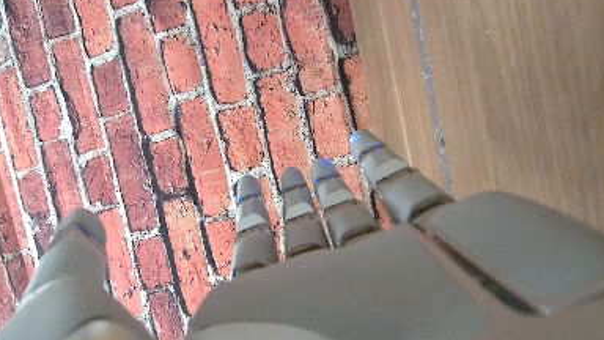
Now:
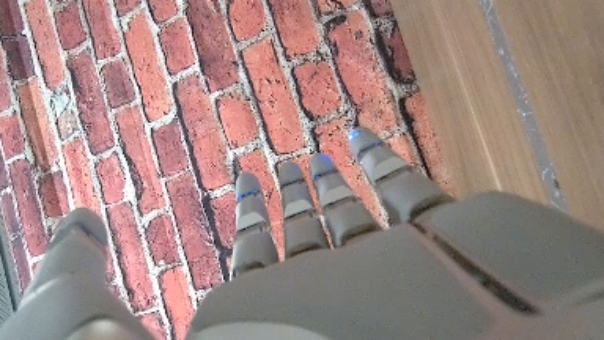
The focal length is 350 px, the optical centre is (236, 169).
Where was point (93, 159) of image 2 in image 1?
[27, 92]
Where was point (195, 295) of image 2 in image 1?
[131, 236]
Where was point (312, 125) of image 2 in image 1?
[255, 77]
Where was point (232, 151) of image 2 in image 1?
[174, 97]
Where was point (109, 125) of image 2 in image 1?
[45, 56]
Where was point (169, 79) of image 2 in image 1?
[112, 13]
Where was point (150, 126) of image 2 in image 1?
[90, 62]
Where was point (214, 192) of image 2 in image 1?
[155, 137]
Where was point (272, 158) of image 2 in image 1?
[215, 107]
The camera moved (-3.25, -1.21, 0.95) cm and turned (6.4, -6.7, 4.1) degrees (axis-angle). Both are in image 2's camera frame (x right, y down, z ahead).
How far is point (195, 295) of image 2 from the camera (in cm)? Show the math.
Same point in image 1: (131, 236)
Lens distortion: small, but non-square pixels can throw off triangulation
Estimated depth ≈ 60.9 cm
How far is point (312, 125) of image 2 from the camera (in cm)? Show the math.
Same point in image 1: (255, 77)
Lens distortion: small, but non-square pixels can throw off triangulation
Estimated depth ≈ 55.1 cm
